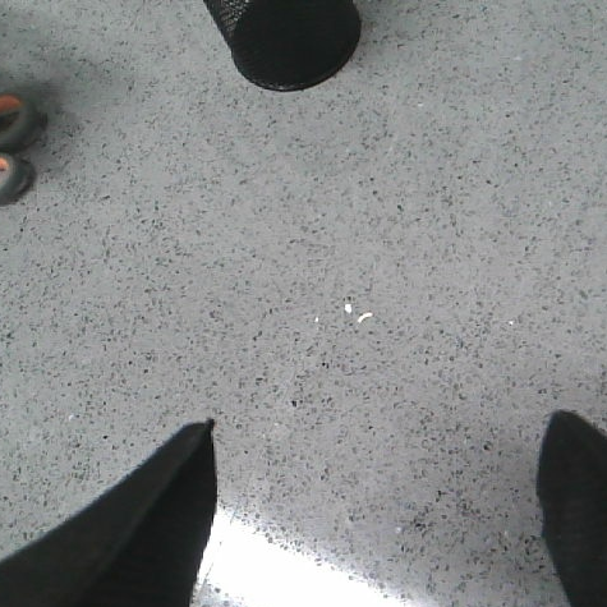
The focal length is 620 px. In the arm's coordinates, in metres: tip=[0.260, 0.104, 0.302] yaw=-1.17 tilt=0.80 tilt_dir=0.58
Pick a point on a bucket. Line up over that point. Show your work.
Bucket: pixel (283, 38)
Where the gripper would land: (460, 528)
Offset right in the image ~ -0.077 m
Offset up in the image ~ 0.266 m
Image right, in the arm's axes = (cos(yaw), sin(yaw)) = (cos(-1.17), sin(-1.17)) = (0.390, -0.921)
Image up, in the arm's axes = (-sin(yaw), cos(yaw)) = (0.921, 0.390)
Move = offset right * image right + offset up * image up = -0.077 * (0.390, -0.921) + 0.266 * (0.921, 0.390) = (0.215, 0.175) m
Goal = tip + move = (0.260, 0.104) + (0.215, 0.175) = (0.475, 0.279) m
Length of the move = sqrt(0.215**2 + 0.175**2) = 0.277 m
Lined up before the move (within 0.02 m)? 0.277 >= 0.02, so no
